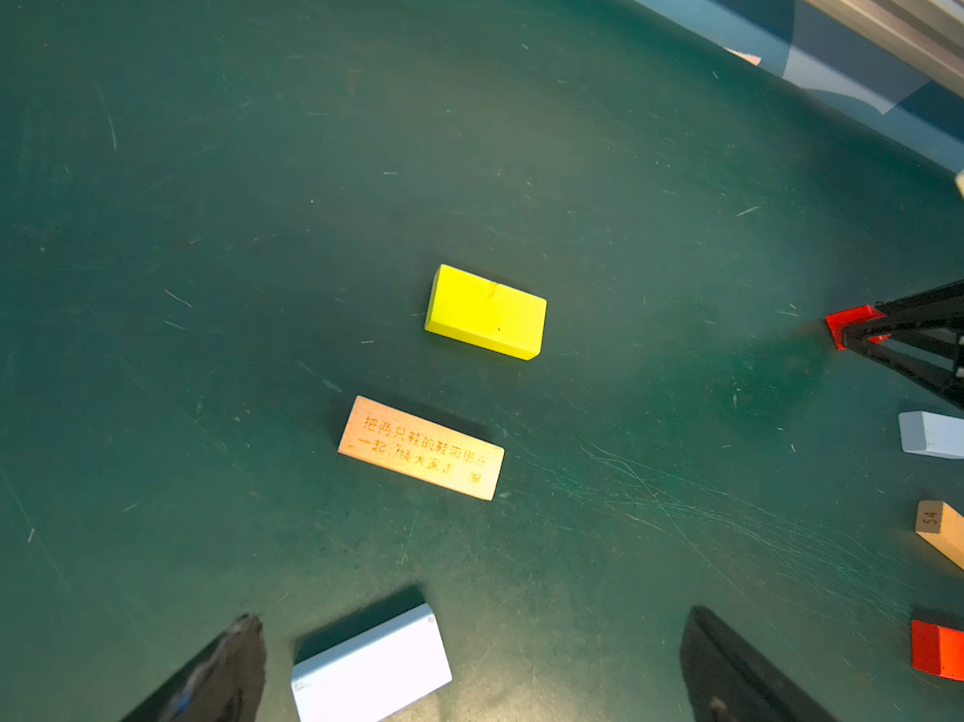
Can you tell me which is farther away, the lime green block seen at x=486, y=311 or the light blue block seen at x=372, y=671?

the lime green block

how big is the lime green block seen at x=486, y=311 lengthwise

~59mm

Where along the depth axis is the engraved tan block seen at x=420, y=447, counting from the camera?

~188mm

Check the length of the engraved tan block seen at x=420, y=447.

~73mm

